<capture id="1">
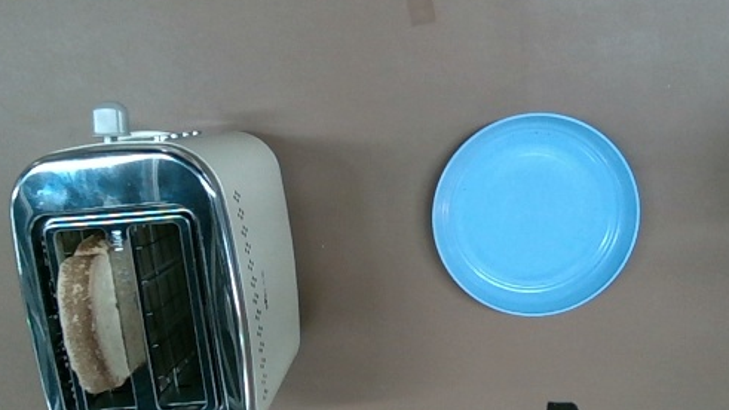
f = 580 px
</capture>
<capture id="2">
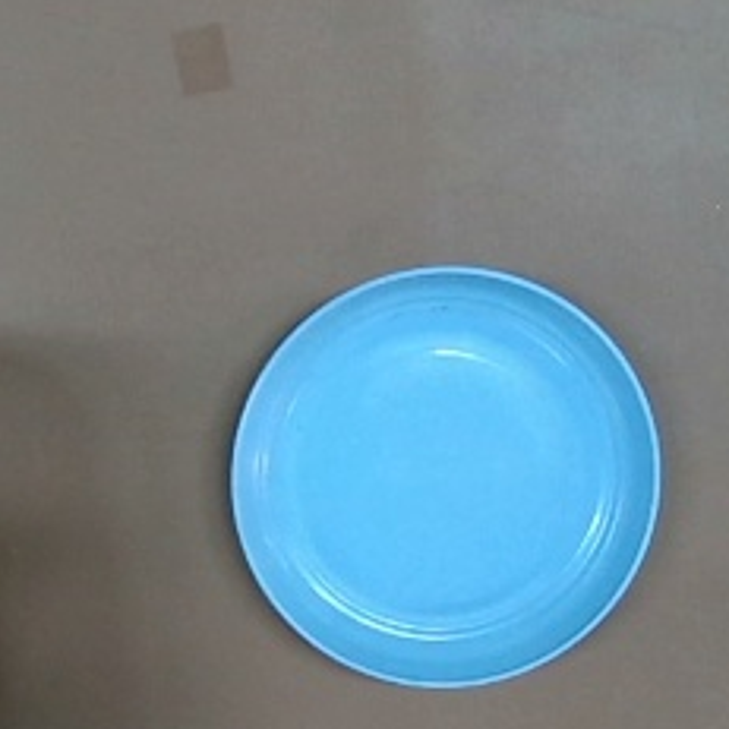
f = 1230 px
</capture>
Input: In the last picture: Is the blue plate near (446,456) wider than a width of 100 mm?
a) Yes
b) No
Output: a
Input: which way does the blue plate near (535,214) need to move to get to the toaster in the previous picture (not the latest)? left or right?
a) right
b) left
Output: b
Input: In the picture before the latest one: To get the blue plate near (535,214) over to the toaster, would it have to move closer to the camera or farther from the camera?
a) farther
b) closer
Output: b
